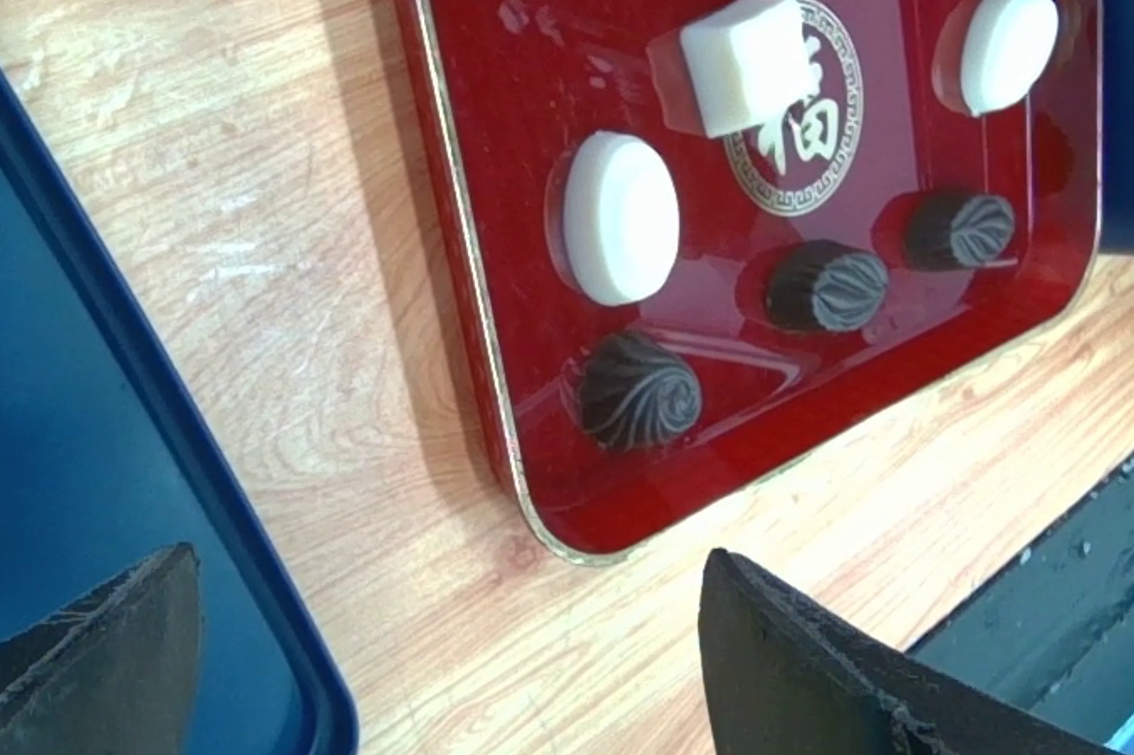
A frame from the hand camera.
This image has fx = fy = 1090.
Would the cube at pixel column 743, row 64 sit on the left once the photo is rotated through 180 degrees?
[A] yes
[B] no
[A]
Sweeping your gaze down the frame from its upper edge, which would you notice first, the dark round or the cube at pixel column 743, row 64?
[A] the dark round
[B] the cube
[B]
